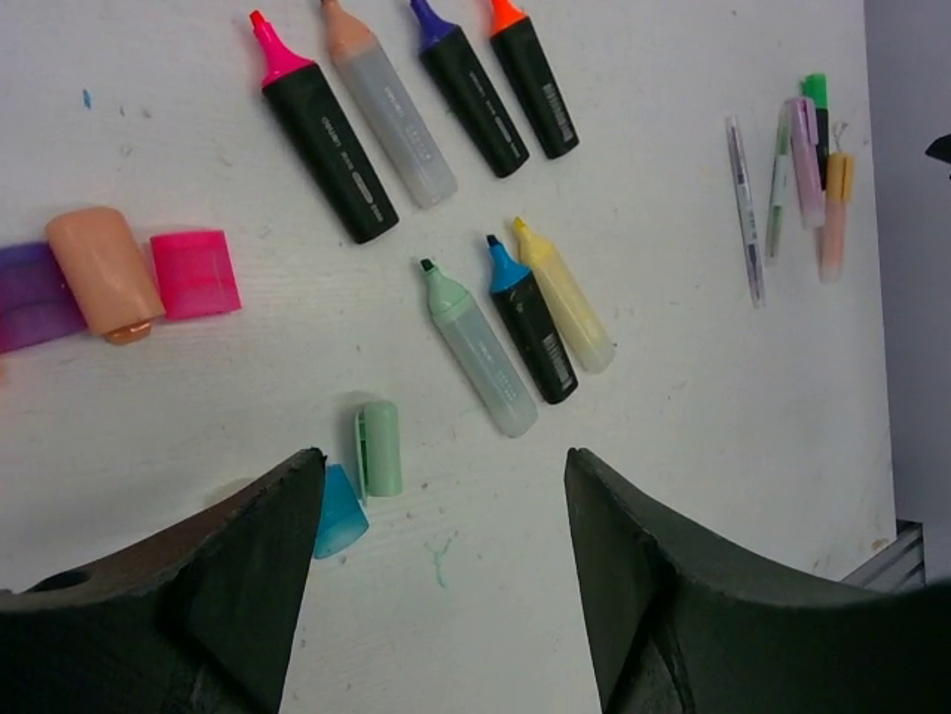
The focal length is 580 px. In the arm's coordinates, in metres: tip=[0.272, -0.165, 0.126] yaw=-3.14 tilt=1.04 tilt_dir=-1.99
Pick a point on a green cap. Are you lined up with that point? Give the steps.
Green cap: pixel (378, 417)
Spot straight below the gripper: (298, 432)
Gap right in the image ≈ 0.028 m
Gap up in the image ≈ 0.007 m
Image right, in the arm's axes = (cos(yaw), sin(yaw)) = (cos(-3.14), sin(-3.14)) = (-1.000, -0.002)
Image up, in the arm's axes = (-sin(yaw), cos(yaw)) = (0.002, -1.000)
Move = gap right * image right + gap up * image up = 0.028 * (-1.000, -0.002) + 0.007 * (0.002, -1.000) = (-0.028, -0.007) m
Goal = tip + move = (0.272, -0.165) + (-0.028, -0.007) = (0.244, -0.172) m
Length of the move = sqrt((-0.028)^2 + (-0.007)^2) = 0.029 m
Lined up (within 0.02 m)? 0.029 >= 0.02, so no
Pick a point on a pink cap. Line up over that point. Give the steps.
Pink cap: pixel (193, 261)
Spot straight below the gripper: (298, 432)
Gap right in the image ≈ -0.045 m
Gap up in the image ≈ 0.064 m
Image right, in the arm's axes = (cos(yaw), sin(yaw)) = (cos(-3.14), sin(-3.14)) = (-1.000, -0.002)
Image up, in the arm's axes = (-sin(yaw), cos(yaw)) = (0.002, -1.000)
Move = gap right * image right + gap up * image up = -0.045 * (-1.000, -0.002) + 0.064 * (0.002, -1.000) = (0.045, -0.064) m
Goal = tip + move = (0.272, -0.165) + (0.045, -0.064) = (0.317, -0.229) m
Length of the move = sqrt(0.045^2 + (-0.064)^2) = 0.078 m
Lined up to begin with (within 0.02 m)? 0.078 >= 0.02, so no
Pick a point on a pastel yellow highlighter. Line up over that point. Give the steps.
Pastel yellow highlighter: pixel (580, 326)
Spot straight below the gripper: (298, 432)
Gap right in the image ≈ 0.156 m
Gap up in the image ≈ 0.057 m
Image right, in the arm's axes = (cos(yaw), sin(yaw)) = (cos(-3.14), sin(-3.14)) = (-1.000, -0.002)
Image up, in the arm's axes = (-sin(yaw), cos(yaw)) = (0.002, -1.000)
Move = gap right * image right + gap up * image up = 0.156 * (-1.000, -0.002) + 0.057 * (0.002, -1.000) = (-0.156, -0.057) m
Goal = tip + move = (0.272, -0.165) + (-0.156, -0.057) = (0.116, -0.222) m
Length of the move = sqrt((-0.156)^2 + (-0.057)^2) = 0.166 m
Lined up to begin with (within 0.02 m)? 0.166 >= 0.02, so no
